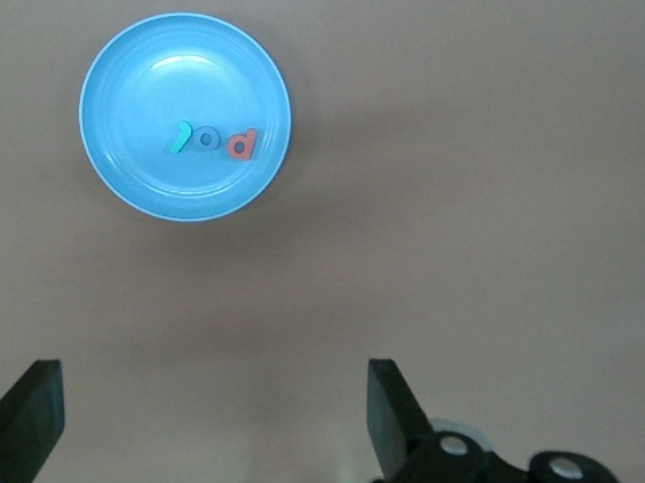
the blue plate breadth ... 19.7 cm.
